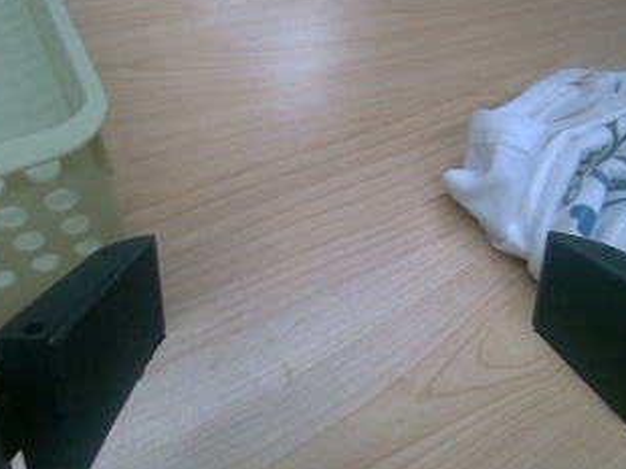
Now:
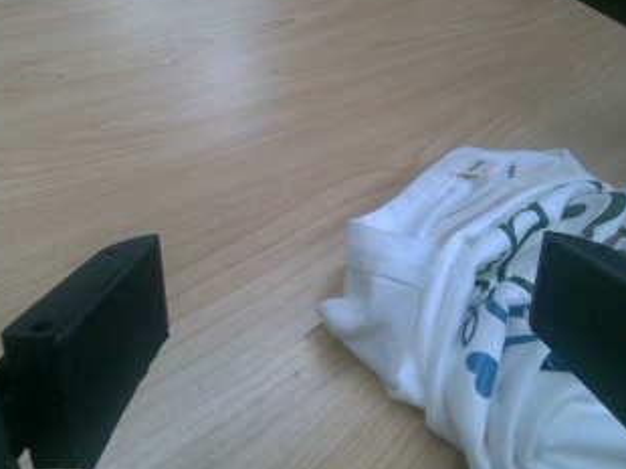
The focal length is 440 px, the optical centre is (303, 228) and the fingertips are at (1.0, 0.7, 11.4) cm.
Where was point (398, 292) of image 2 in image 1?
[516, 158]
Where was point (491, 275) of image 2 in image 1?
[591, 165]
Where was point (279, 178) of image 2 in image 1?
[404, 90]
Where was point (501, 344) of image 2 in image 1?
[600, 203]
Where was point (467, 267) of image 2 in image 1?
[573, 152]
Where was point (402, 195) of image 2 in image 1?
[518, 99]
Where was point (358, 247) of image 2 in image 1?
[482, 127]
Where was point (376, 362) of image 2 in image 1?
[490, 216]
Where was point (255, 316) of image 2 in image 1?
[387, 183]
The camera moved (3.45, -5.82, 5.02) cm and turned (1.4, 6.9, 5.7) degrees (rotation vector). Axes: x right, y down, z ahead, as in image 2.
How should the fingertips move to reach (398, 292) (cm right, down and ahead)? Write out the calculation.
Same point in image 1: (516, 158)
Lens distortion: small
With the camera's turn undone = (516, 158) rotated by (-1.4, -6.9, -5.7) degrees = (446, 155)
Disparity in y = 155 − 292 = -137 px
Pixels from centre = 155 − 228 = -73 px
Depth = (focal length × move down − pixels from centre × move ahead) ÷ disparity = (440 × (-5.82) − (-73) × 5.02) ÷ (-137) = (-2560.8 − (-366.46)) ÷ (-137) = -2194.34 ÷ (-137) = 16.0 cm
Right of the camera = (x − centre x) × depth ÷ focal length = (398 − 303) × 16.0 ÷ 440 = 3.5 cm
Down from the camera = (y − centre y) × depth ÷ focal length = (292 − 228) × 16.0 ÷ 440 = 2.3 cm
Offset = (right, down, depth) − fingertips = (3.5, 2.3, 16.0) − (1.0, 0.7, 11.4) = (2.5, 1.6, 4.6) cm
Between the fingers? no
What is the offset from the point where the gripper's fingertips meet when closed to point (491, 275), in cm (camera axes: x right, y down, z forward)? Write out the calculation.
Same point in image 1: (591, 165)
Lens distortion: small
With the camera's turn undone = (591, 165) rotated by (-1.4, -6.9, -5.7) degrees = (513, 156)
Disparity in y = 156 − 275 = -119 px
Pixels from centre = 156 − 228 = -72 px
Depth = (focal length × move down − pixels from centre × move ahead) ÷ disparity = (440 × (-5.82) − (-72) × 5.02) ÷ (-119) = (-2560.8 − (-361.44)) ÷ (-119) = -2199.36 ÷ (-119) = 18.5 cm
Right of the camera = (x − centre x) × depth ÷ focal length = (491 − 303) × 18.5 ÷ 440 = 7.9 cm
Down from the camera = (y − centre y) × depth ÷ focal length = (275 − 228) × 18.5 ÷ 440 = 2.0 cm
Offset = (right, down, depth) − fingertips = (7.9, 2.0, 18.5) − (1.0, 0.7, 11.4) = (6.9, 1.3, 7.1) cm
Between the fingers? no
